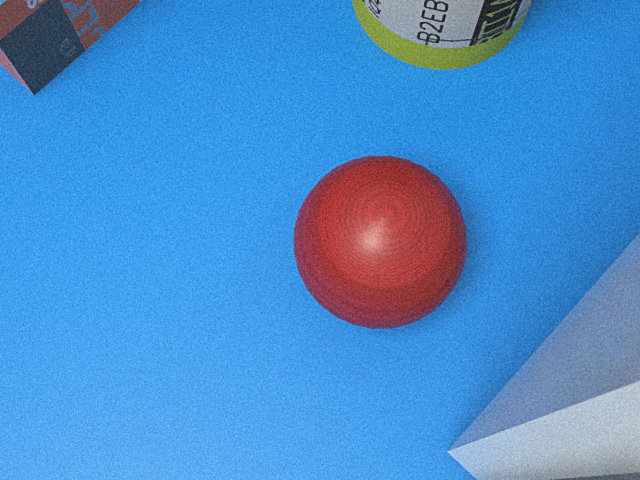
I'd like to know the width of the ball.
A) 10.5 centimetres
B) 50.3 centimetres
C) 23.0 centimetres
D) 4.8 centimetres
D

